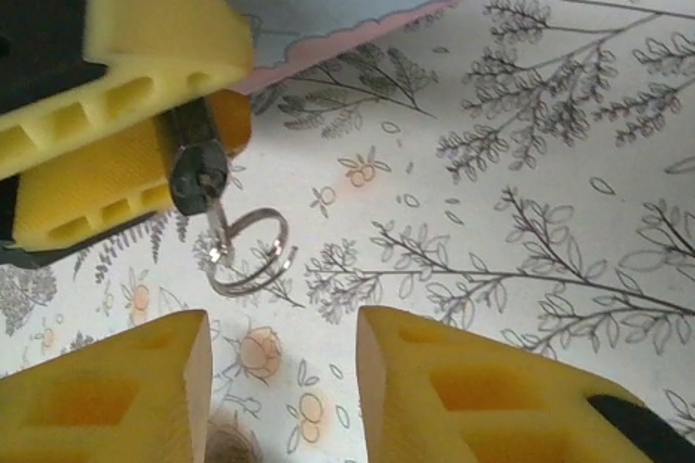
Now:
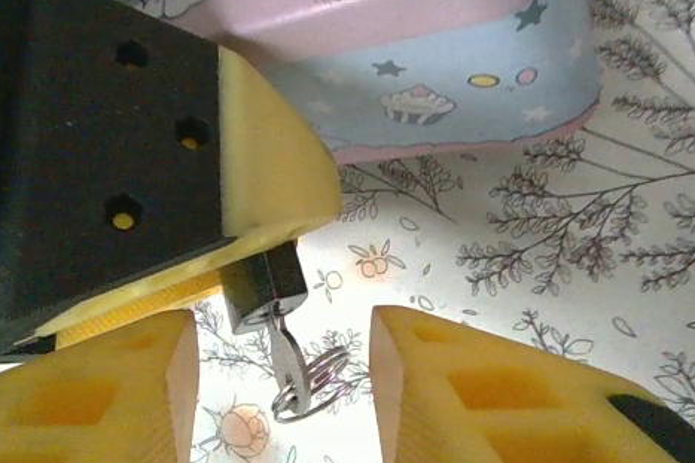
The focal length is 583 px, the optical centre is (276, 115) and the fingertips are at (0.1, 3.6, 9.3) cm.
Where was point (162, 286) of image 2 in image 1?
[73, 142]
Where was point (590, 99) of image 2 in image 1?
out of view
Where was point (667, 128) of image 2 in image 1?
out of view
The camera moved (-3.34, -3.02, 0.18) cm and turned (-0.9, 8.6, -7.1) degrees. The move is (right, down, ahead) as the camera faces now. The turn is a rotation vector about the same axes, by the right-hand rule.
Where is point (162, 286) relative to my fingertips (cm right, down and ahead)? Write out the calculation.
In image 1: (73, 142)
Lens distortion: small
With the camera's turn undone = (73, 142) rotated by (0.9, -8.6, 7.1) degrees = (-32, 102)
Shift in x = -32 - 162 = -194 px
Pixels from centre = -32 - 276 = -308 px
Depth = (focal length * move right - pixels from centre * move ahead) / shift = (583 * (-3.34) - (-308) * 0.18) / (-194) = (-1947.22 - (-55.44)) / (-194) = -1891.78 / (-194) = 9.8 cm
Right of the camera = (x - centre x) * depth / focal length = (162 - 276) * 9.8 / 583 = -1.9 cm
Down from the camera = (y - centre y) * depth / focal length = (286 - 115) * 9.8 / 583 = 2.9 cm
Offset = (right, down, depth) - fingertips = (-1.9, 2.9, 9.8) - (0.1, 3.6, 9.3) = (-2.0, -0.7, 0.5) cm
Would closing now pinch that exact spot? maybe
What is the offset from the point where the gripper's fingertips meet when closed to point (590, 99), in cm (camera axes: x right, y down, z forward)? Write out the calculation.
In image 1: out of view, so can't triangulate
Depth by eye ≈ 13.2 cm
Right of the camera = (x - centre x) * depth / focal length = (590 - 276) * 13.2 / 583 = 7.1 cm
Down from the camera = (y - centre y) * depth / focal length = (99 - 115) * 13.2 / 583 = -0.4 cm
Offset = (right, down, depth) - fingertips = (7.1, -0.4, 13.2) - (0.1, 3.6, 9.3) = (7.0, -4.0, 3.9) cm
Would closing now pinch that exact spot? no
